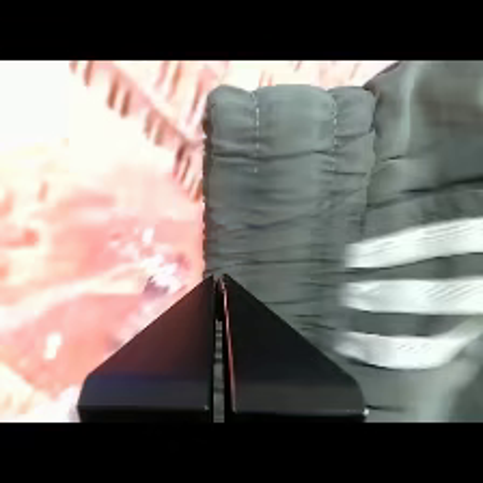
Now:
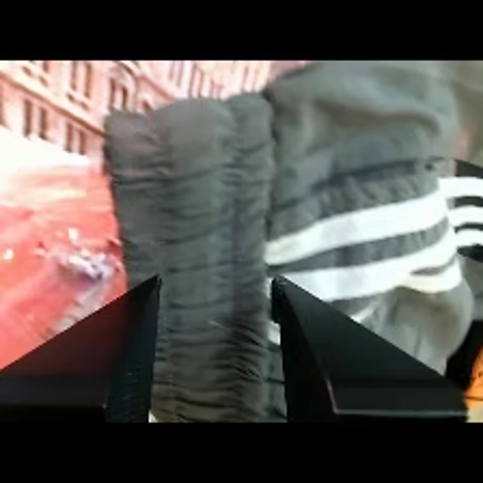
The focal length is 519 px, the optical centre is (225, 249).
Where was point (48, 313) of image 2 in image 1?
[114, 310]
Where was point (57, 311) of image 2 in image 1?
[122, 310]
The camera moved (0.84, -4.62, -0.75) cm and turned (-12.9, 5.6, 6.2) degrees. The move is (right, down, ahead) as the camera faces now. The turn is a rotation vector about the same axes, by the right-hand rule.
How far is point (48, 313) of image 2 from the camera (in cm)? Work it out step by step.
In image 1: (114, 310)
Lens distortion: small
Corrected for the turn = (114, 310) rotated by (12.9, -5.6, -6.2) degrees = (61, 208)
Shift in y = 208 - 313 = -105 px
Pixels from centre = 208 - 249 = -41 px
Depth = (focal length * move down - pixels from centre * move ahead) / shift = (519 * (-4.62) - (-41) * (-0.75)) / (-105) = (-2397.78 - 30.75) / (-105) = -2428.53 / (-105) = 23.1 cm
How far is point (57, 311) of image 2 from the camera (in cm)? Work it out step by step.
In image 1: (122, 310)
Lens distortion: small
Corrected for the turn = (122, 310) rotated by (12.9, -5.6, -6.2) degrees = (69, 207)
Shift in y = 207 - 311 = -104 px
Pixels from centre = 207 - 249 = -42 px
Depth = (focal length * move down - pixels from centre * move ahead) / shift = (519 * (-4.62) - (-42) * (-0.75)) / (-104) = (-2397.78 - 31.5) / (-104) = -2429.28 / (-104) = 23.4 cm
